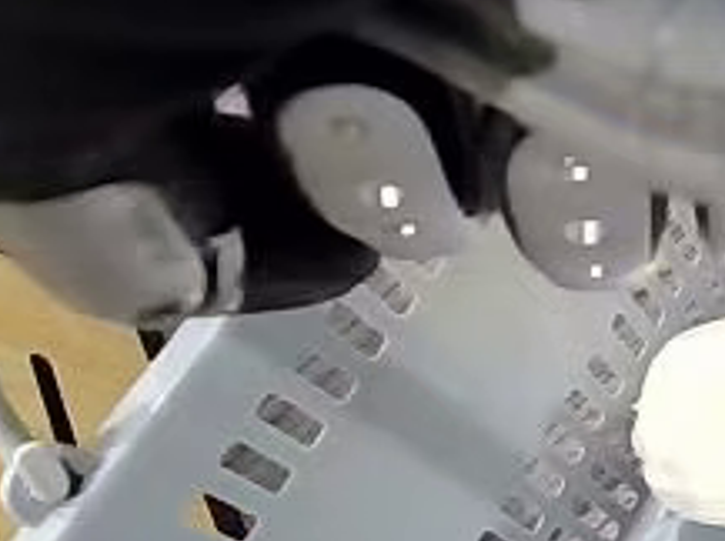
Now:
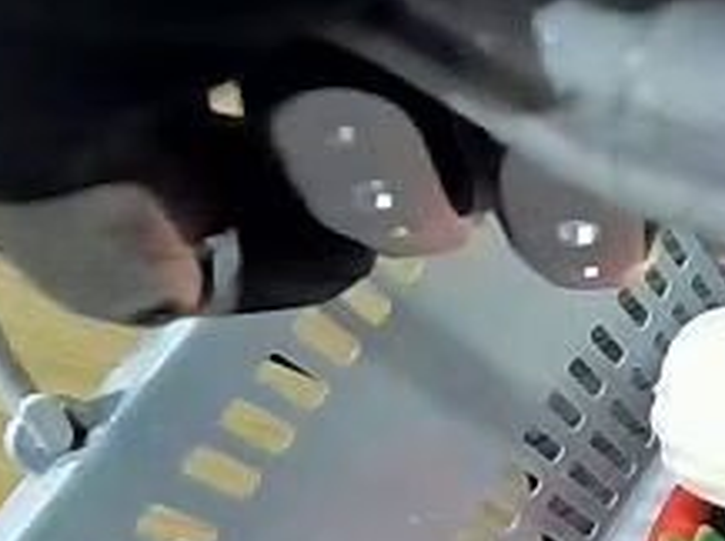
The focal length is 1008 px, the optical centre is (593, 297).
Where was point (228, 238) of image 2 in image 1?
on the gripper
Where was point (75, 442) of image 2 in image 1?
moved
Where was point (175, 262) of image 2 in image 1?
on the gripper
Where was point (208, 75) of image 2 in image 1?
on the gripper
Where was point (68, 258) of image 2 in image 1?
on the gripper
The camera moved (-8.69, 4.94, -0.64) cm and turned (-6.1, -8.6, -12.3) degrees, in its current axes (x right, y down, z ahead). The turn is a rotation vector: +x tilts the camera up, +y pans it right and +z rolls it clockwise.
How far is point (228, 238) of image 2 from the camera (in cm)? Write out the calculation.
Match in image 1: it moves with the camera, so can't triangulate
Depth by eye ≈ 8.8 cm
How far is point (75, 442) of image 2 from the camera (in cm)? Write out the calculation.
Match in image 1: it moved, so can't triangulate
Depth by eye ≈ 22.4 cm
